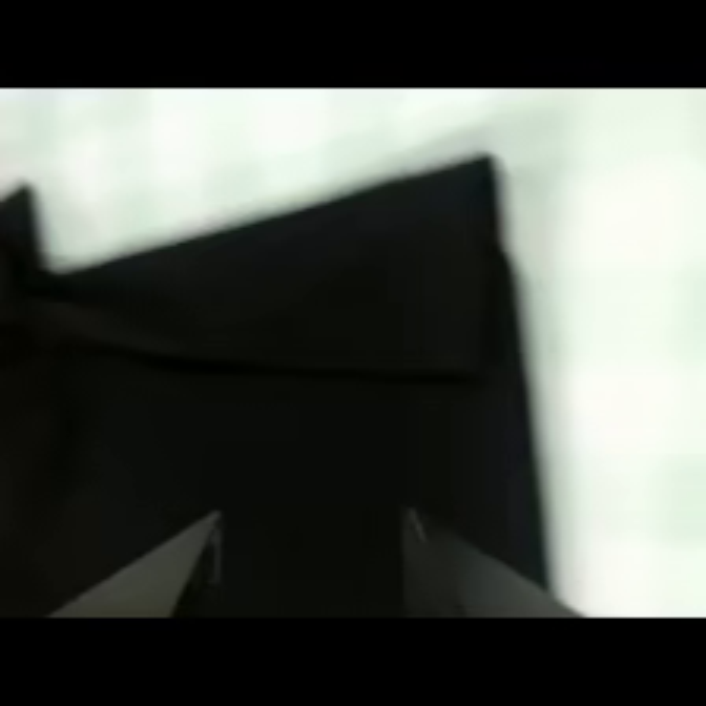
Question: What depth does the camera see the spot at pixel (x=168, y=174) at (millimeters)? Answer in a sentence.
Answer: The spot at pixel (x=168, y=174) sits 404 millimeters from the camera.

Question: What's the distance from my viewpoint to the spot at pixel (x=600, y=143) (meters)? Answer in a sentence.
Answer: Looking through the camera, the spot at pixel (x=600, y=143) is about 0.283 meters away.

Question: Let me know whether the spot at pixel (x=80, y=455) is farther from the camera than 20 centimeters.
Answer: yes

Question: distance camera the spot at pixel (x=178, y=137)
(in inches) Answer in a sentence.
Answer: From the viewpoint of this photo, the spot at pixel (x=178, y=137) is 15.5 inches away.

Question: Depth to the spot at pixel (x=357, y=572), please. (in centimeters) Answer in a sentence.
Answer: The spot at pixel (x=357, y=572) has a depth from the camera of 34.4 centimeters.

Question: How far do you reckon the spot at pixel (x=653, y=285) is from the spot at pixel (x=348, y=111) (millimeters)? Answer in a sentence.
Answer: The Euclidean distance from the spot at pixel (x=653, y=285) to the spot at pixel (x=348, y=111) measures 156 millimeters.

